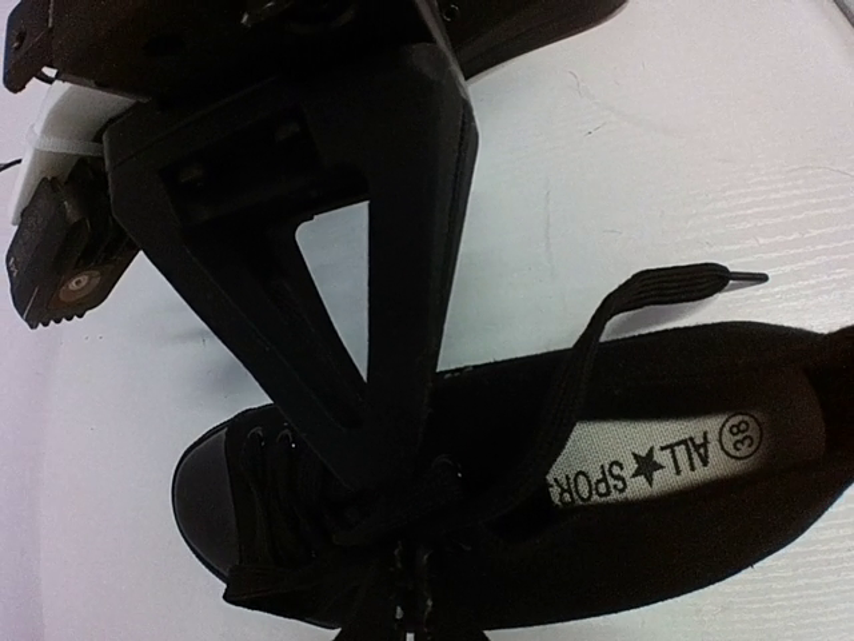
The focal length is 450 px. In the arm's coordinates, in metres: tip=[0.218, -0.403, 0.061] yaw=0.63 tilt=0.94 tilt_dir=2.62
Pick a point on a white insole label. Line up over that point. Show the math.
White insole label: at (615, 461)
Where the gripper would land: (503, 521)
Error right in the picture ≈ 0.040 m
Error up in the picture ≈ 0.016 m
Picture right, in the arm's axes = (cos(yaw), sin(yaw)) = (cos(0.63), sin(0.63)) = (0.808, 0.589)
Picture up, in the arm's axes = (-sin(yaw), cos(yaw)) = (-0.589, 0.808)
Move = error right × picture right + error up × picture up = 0.040 × (0.808, 0.589) + 0.016 × (-0.589, 0.808) = (0.023, 0.036) m
Goal = tip + move = (0.218, -0.403) + (0.023, 0.036) = (0.241, -0.367) m
Distance to move = √(0.023² + 0.036²) = 0.043 m
Lined up before the move (within 0.02 m)? 0.043 ≥ 0.02, so no
